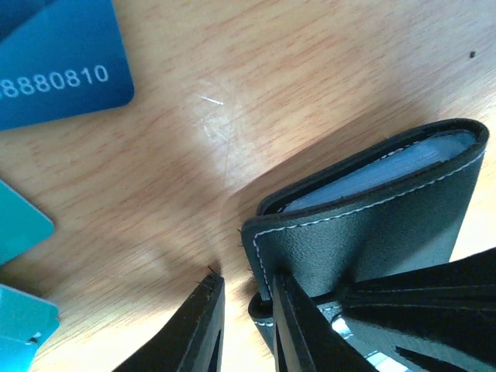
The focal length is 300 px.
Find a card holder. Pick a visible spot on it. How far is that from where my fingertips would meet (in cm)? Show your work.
Where the fingertips would meet: at (247, 291), depth ≈ 9.5 cm
Card holder: at (381, 213), depth ≈ 8.1 cm
Ahead = object depth − fingertip depth = 8.1 − 9.5 = -1.4 cm
Right of the fingertips ≈ 3.6 cm
Down from the fingertips ≈ -2.6 cm
Total distance = √(ahead² + right² + down²) = √((-1.4)² + 3.6² + (-2.6)²) = 4.7 cm
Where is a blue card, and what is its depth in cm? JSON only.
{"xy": [64, 67], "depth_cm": 4.8}
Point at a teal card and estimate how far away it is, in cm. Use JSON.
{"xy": [25, 226], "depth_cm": 6.0}
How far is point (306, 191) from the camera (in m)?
0.086
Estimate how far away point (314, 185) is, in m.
0.086
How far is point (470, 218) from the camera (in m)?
0.155
